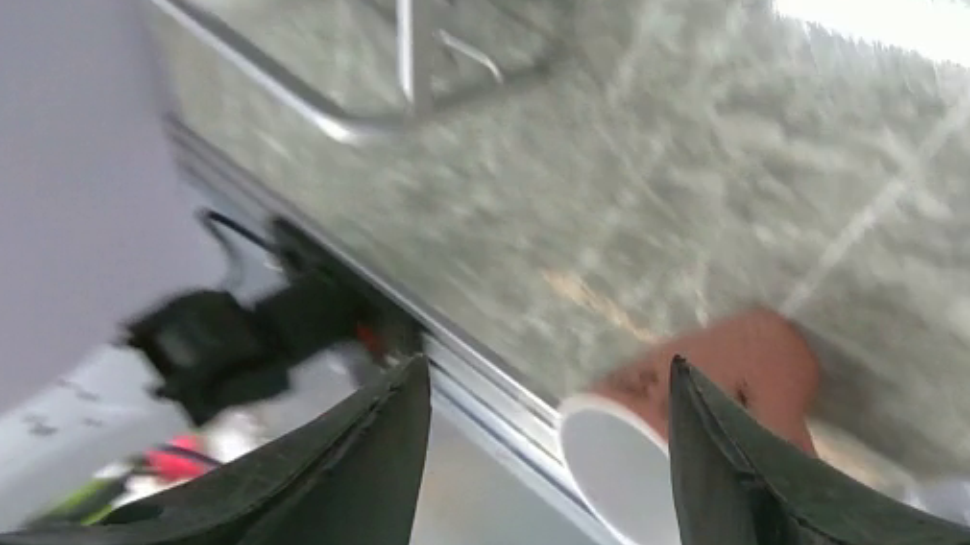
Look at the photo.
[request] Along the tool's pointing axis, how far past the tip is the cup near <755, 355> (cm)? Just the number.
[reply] 7.3
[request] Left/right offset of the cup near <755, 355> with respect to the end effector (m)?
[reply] 0.071 right
